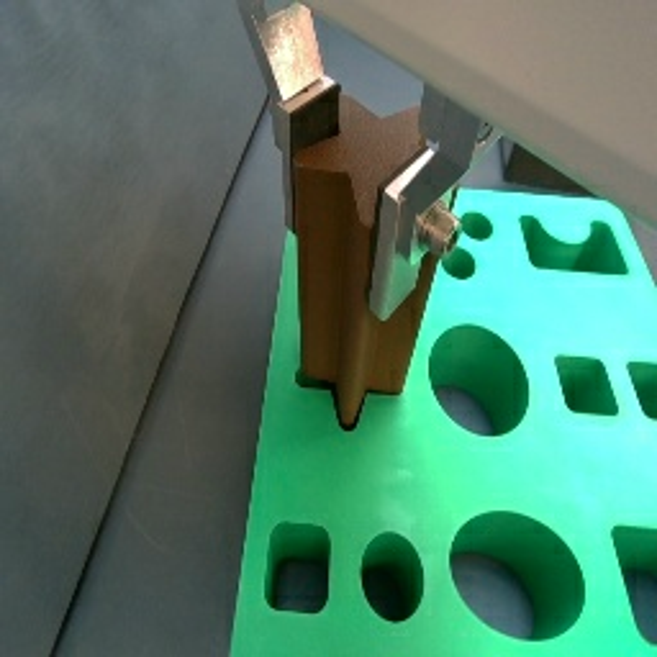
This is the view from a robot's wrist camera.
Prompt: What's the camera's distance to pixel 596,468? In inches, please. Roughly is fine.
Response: 7in from the camera.

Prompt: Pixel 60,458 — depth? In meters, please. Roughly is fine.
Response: Roughly 0.20m.

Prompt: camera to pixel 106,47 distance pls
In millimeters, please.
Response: Estimated at 277mm.

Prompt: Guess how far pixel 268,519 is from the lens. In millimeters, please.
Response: Estimated at 170mm.

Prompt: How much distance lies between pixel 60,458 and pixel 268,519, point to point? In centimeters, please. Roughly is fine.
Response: That's roughly 12cm.

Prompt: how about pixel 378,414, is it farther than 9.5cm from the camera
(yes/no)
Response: yes

